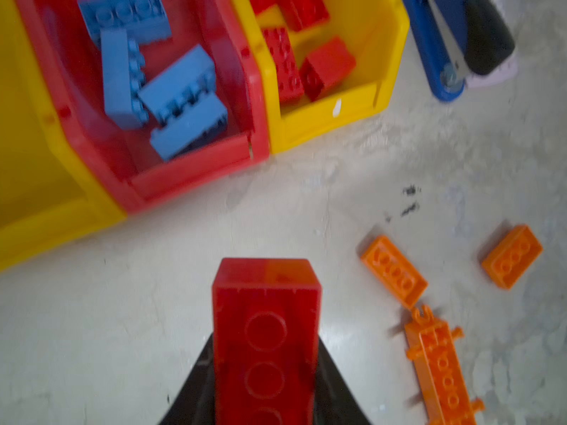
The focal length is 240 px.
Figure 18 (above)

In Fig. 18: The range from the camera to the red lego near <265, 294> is 2.7 in.
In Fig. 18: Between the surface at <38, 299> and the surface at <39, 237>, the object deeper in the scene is the surface at <38, 299>.
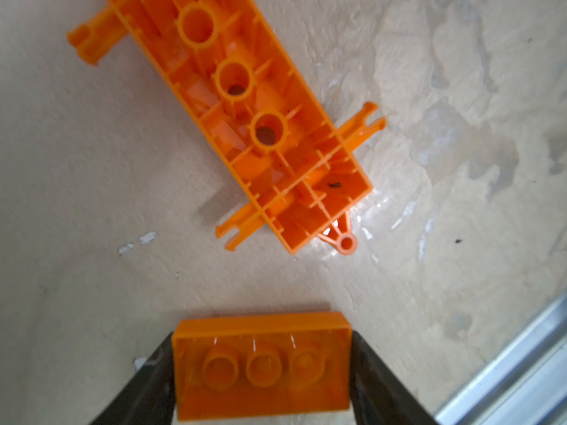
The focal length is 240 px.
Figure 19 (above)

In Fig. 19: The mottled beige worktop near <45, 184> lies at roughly 3.2 in from the camera.
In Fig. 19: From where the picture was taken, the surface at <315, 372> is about 3.5 in away.
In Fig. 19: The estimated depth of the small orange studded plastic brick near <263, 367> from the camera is 3.4 in.
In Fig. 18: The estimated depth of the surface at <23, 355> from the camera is 6.9 in.
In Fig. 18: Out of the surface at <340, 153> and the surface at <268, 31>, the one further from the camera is the surface at <340, 153>.
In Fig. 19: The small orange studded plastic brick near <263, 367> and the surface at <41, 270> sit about 3.6 in from each other.
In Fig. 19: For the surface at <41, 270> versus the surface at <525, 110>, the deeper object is the surface at <525, 110>.
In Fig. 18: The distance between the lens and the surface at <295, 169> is 9.3 in.
